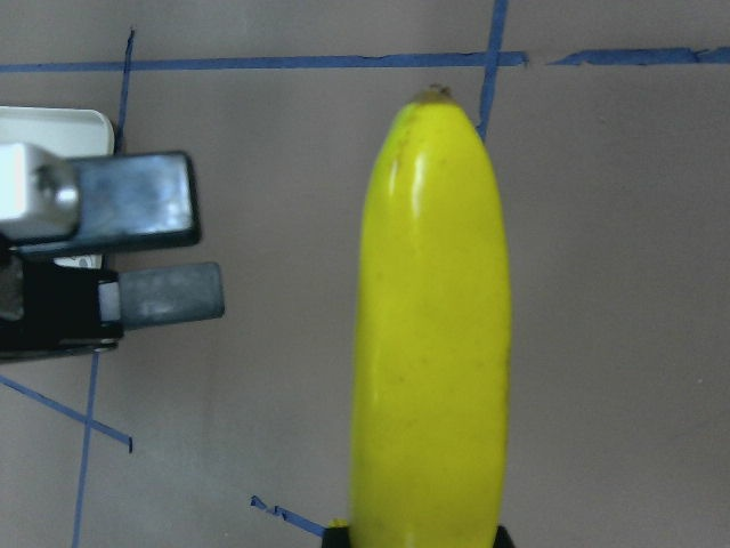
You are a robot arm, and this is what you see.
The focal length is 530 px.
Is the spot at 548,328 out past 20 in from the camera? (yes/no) no
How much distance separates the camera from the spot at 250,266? around 488 mm
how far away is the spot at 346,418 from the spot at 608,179 around 271 mm
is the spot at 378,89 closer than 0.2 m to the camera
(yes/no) no
